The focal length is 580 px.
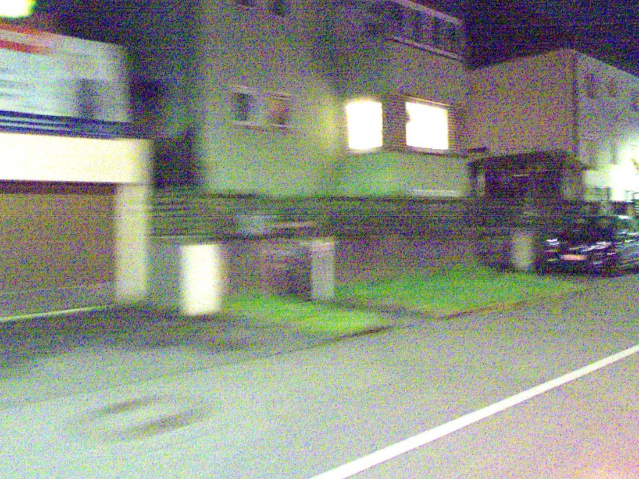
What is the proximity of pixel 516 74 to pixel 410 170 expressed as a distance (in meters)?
11.1

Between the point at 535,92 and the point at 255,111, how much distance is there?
46.0 ft

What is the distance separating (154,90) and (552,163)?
13.6 metres

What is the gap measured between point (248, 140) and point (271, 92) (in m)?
1.47

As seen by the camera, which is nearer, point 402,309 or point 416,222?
point 402,309

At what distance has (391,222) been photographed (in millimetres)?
12032

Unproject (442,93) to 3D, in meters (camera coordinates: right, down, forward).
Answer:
(3.45, -4.00, 16.75)

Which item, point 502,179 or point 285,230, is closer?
point 285,230

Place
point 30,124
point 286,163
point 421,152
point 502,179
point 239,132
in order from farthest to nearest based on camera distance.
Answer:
point 502,179 → point 421,152 → point 286,163 → point 239,132 → point 30,124

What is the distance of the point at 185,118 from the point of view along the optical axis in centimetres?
1334

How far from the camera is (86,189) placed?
938 cm

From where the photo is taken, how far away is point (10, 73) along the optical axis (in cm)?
837

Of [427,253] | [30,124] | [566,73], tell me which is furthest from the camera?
[566,73]

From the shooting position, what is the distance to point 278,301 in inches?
339

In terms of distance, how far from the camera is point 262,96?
14.2 meters

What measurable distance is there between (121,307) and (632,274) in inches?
496

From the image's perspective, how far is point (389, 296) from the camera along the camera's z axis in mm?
9731

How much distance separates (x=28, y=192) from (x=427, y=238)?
26.1 ft

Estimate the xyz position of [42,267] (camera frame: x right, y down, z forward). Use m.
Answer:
(-4.44, 0.44, 8.87)

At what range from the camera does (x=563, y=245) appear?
15734mm

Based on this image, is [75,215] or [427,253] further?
[427,253]

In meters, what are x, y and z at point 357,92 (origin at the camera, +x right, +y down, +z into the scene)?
(1.03, -3.87, 15.86)

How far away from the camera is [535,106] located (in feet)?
77.9
